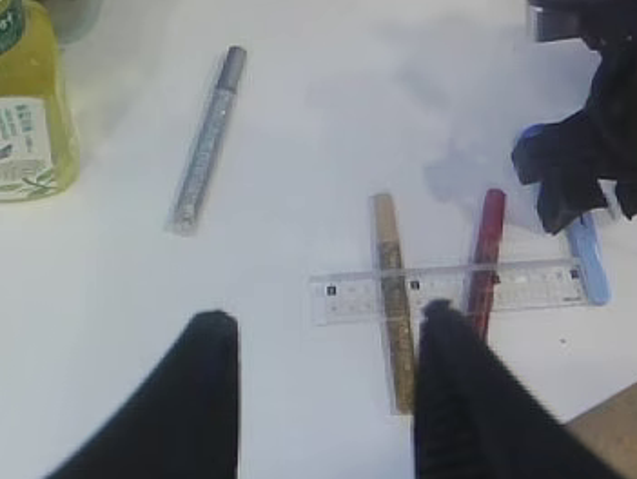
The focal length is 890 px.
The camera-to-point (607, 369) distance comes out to 542mm.
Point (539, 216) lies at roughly 542mm from the camera.
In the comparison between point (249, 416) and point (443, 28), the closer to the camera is point (249, 416).
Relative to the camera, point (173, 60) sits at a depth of 563mm.
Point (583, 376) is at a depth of 538mm.
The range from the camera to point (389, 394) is 515mm.
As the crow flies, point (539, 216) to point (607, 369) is 96mm.
